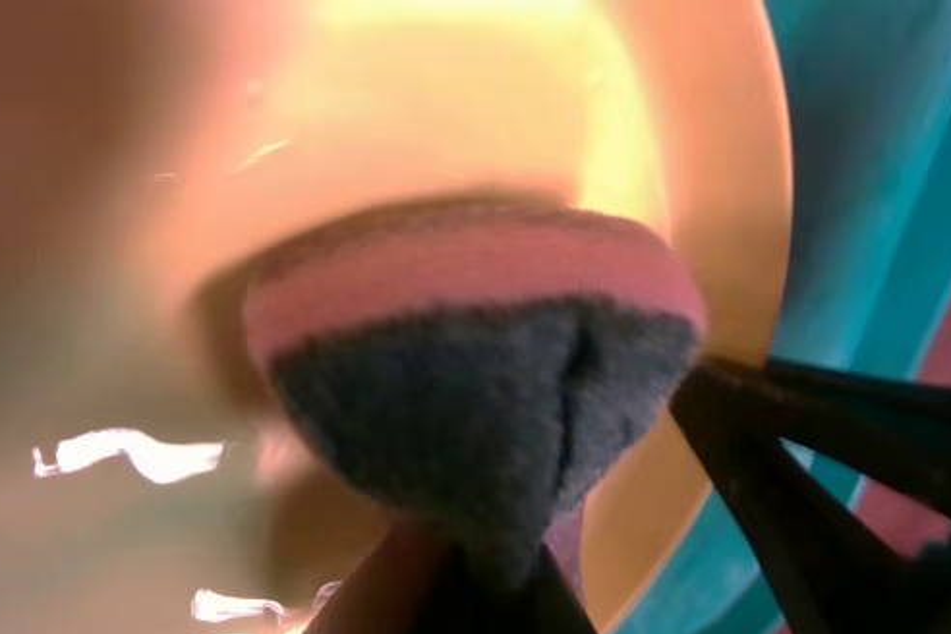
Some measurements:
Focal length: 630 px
[INFO] width of the sponge in scene (mm): 54
